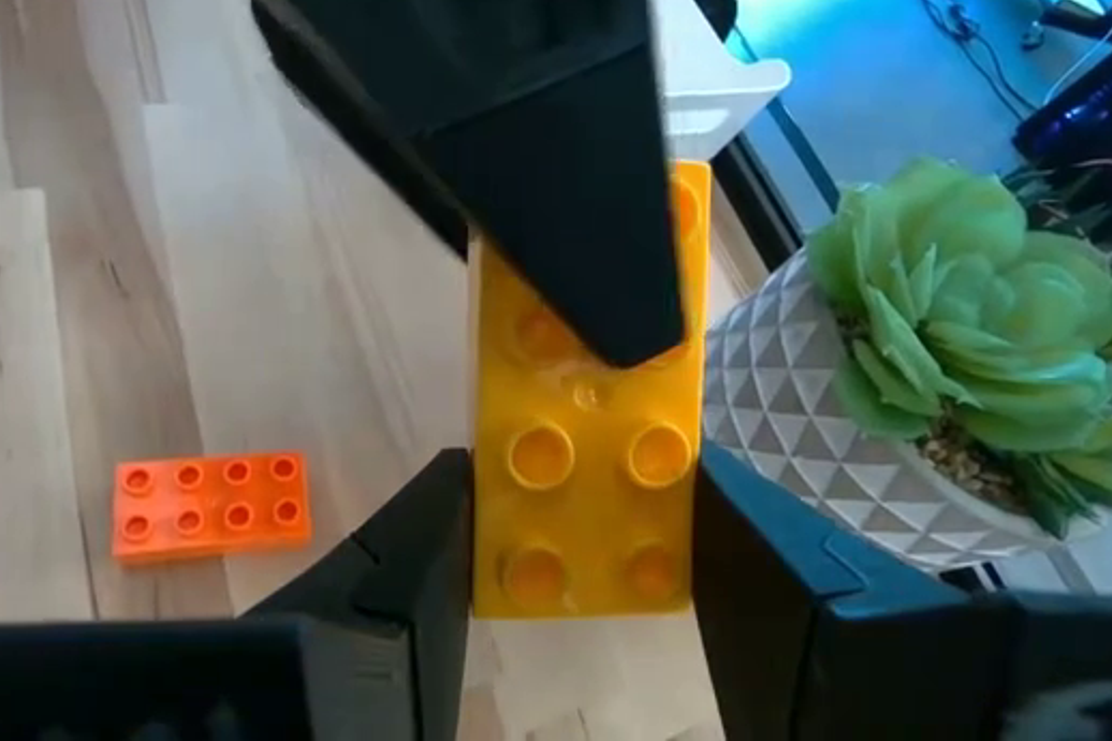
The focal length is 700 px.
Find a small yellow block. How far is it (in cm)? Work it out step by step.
Location: (589, 428)
Endpoints: (476, 390), (700, 391)
Size in pixels = sqrt((700 - 476)**2 + (391 - 390)**2) = 224 px
True size ~ 3.0 cm
Depth = focal length * true size / size in pixels = 700 * 3.0 / 224 = 9.4 cm
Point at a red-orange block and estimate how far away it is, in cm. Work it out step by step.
Location: (202, 505)
Endpoints: (206, 458), (213, 554)
Size in pixels = sqrt((213 - 206)**2 + (554 - 458)**2) = 96 px
True size ~ 3.4 cm
Depth = focal length * true size / size in pixels = 700 * 3.4 / 96 = 24.8 cm
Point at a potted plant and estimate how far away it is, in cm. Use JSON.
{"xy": [917, 389], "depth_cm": 19.3}
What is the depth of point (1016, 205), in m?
0.223
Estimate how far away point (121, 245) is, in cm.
29.8
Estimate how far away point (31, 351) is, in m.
0.266
